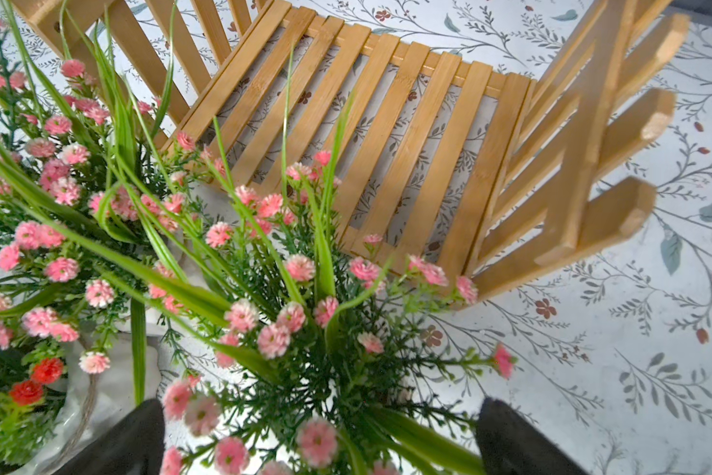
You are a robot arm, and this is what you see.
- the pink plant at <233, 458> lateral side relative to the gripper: left
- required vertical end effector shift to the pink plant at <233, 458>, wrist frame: 0.9 cm down
